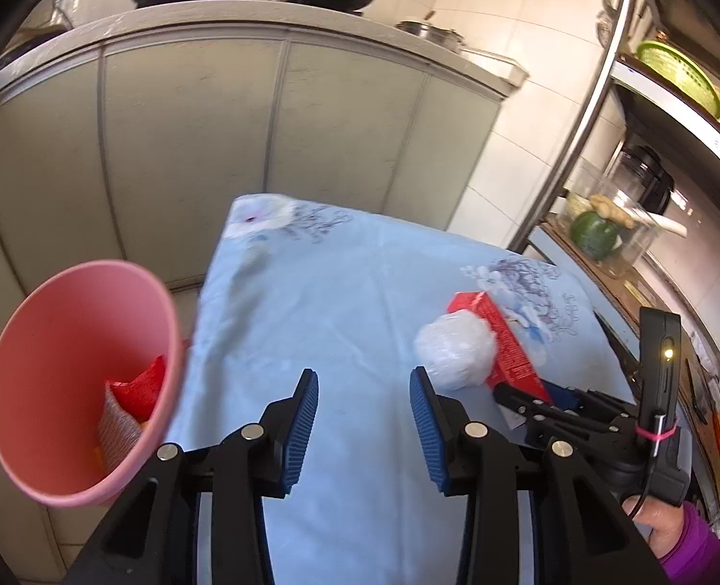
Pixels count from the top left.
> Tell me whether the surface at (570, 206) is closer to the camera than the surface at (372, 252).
no
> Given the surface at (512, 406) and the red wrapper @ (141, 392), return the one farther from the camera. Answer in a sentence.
Seen from the camera, of the surface at (512, 406) and the red wrapper @ (141, 392) the further one is the red wrapper @ (141, 392).
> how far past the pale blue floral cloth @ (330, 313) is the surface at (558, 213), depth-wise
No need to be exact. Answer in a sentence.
The distance from the camera to the surface at (558, 213) exceeds that to the pale blue floral cloth @ (330, 313) by 25 centimeters.
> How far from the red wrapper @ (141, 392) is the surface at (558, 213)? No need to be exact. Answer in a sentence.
The direct distance between the surface at (558, 213) and the red wrapper @ (141, 392) works out to 75 centimeters.
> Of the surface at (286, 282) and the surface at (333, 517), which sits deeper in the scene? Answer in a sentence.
Seen from the camera, of the surface at (286, 282) and the surface at (333, 517) the further one is the surface at (286, 282).
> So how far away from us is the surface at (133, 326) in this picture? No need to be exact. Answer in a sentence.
Along the camera's viewing axis, the surface at (133, 326) is 25 centimeters out.
